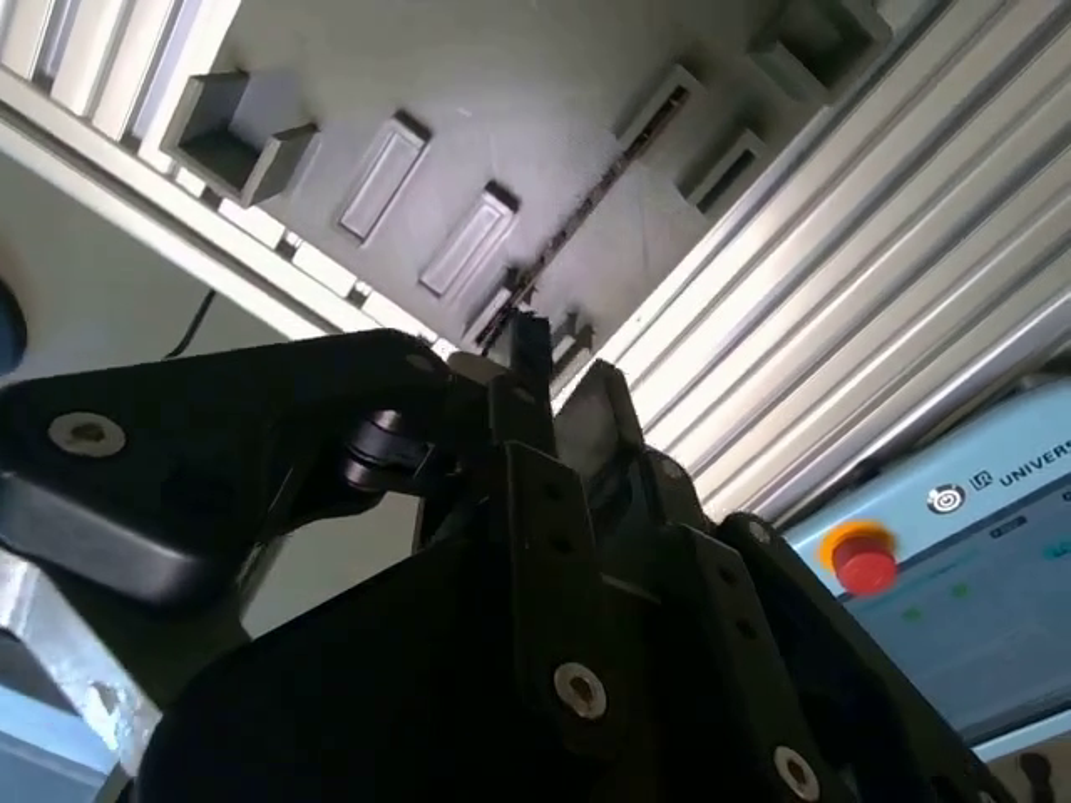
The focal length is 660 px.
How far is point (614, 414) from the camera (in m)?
0.136
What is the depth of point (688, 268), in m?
0.308
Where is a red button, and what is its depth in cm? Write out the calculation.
Location: (864, 564)
Opposite edges: (851, 537), (878, 593)
Apparent size = √((878 - 851)² + (593 - 537)²) = 62 px
Actual size ≈ 3.0 cm
Distance = focal length × actual size / apparent size = 660 × 3.0 / 62 = 31.9 cm
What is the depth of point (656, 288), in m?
0.307
